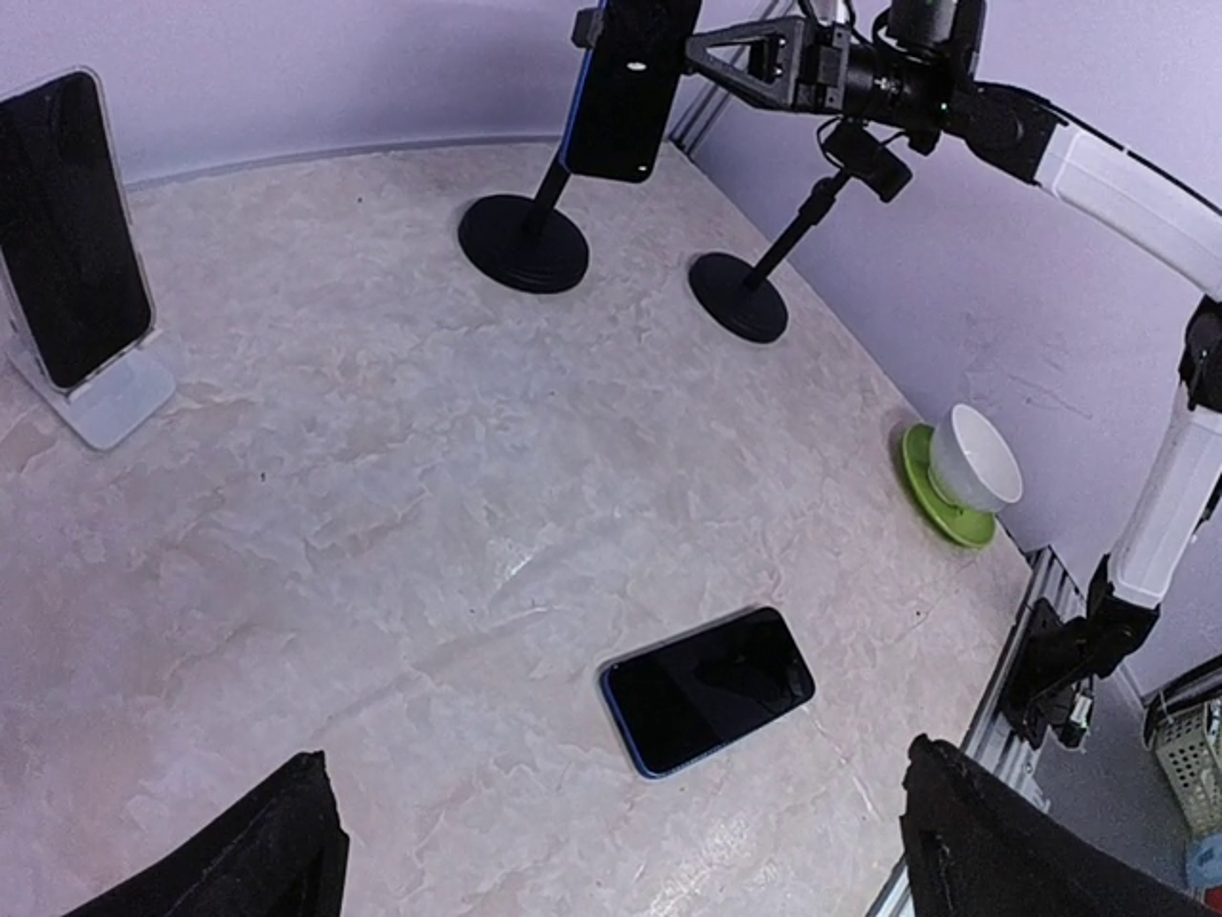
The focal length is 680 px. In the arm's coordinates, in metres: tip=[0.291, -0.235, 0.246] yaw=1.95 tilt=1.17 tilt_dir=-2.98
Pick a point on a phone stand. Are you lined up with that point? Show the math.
Phone stand: pixel (104, 409)
Going straight down, the gripper lands at: (383, 857)
Offset right in the picture ≈ -0.198 m
Offset up in the picture ≈ 0.187 m
Picture right, in the arm's axes = (cos(yaw), sin(yaw)) = (cos(1.95), sin(1.95)) = (-0.370, 0.929)
Picture up, in the arm's axes = (-sin(yaw), cos(yaw)) = (-0.929, -0.370)
Move = offset right * picture right + offset up * picture up = -0.198 * (-0.370, 0.929) + 0.187 * (-0.929, -0.370) = (-0.100, -0.253) m
New position = tip + move = (0.291, -0.235) + (-0.100, -0.253) = (0.191, -0.488) m
Distance to move = sqrt((-0.100)^2 + (-0.253)^2) = 0.272 m
Lined up (within 0.02 m)? 0.272 >= 0.02, so no
